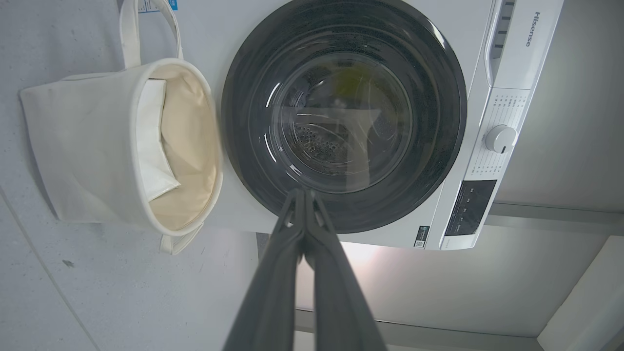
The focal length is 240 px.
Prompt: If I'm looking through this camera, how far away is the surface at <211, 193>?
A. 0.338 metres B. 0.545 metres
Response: B

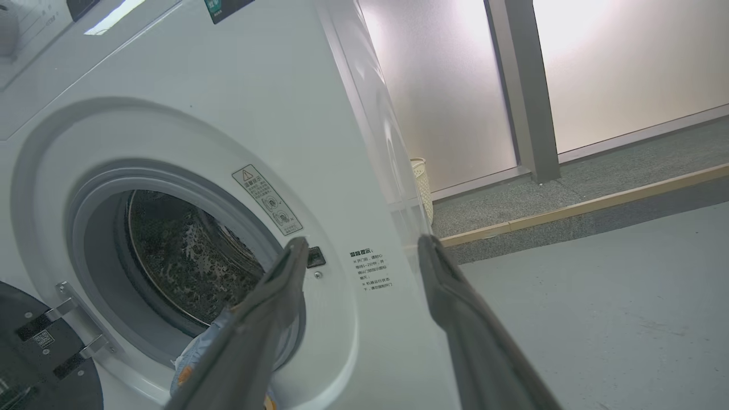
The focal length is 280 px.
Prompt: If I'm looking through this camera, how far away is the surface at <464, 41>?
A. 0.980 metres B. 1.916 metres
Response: A

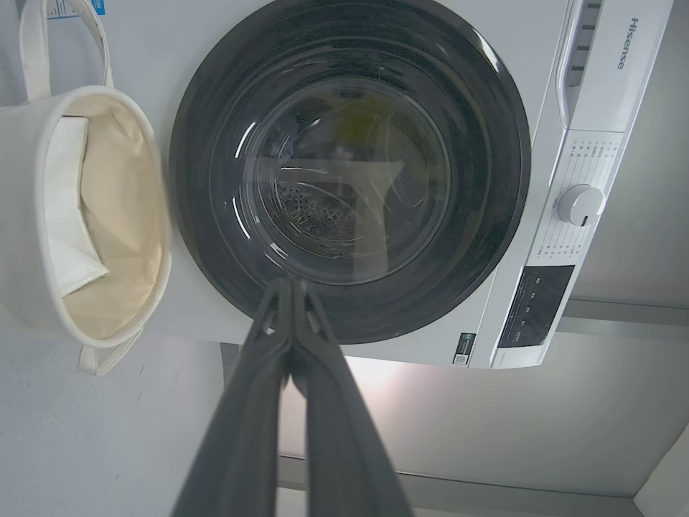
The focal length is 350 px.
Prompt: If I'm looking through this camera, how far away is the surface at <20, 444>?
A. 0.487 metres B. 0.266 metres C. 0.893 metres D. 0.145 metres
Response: A

